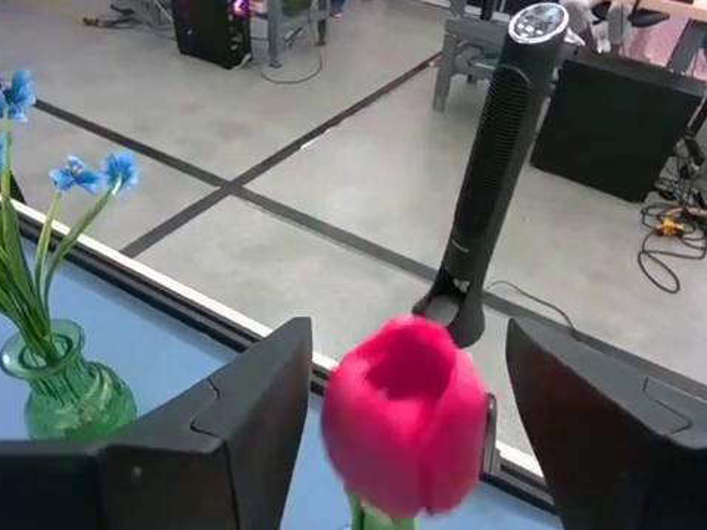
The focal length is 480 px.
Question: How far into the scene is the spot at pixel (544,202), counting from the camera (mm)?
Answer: 2306

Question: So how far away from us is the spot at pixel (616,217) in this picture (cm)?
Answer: 225.4

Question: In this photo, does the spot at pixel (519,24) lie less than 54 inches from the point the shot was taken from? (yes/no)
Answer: yes

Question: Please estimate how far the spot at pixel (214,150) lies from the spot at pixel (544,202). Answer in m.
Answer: 1.655

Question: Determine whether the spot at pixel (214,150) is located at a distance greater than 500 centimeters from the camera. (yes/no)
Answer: no

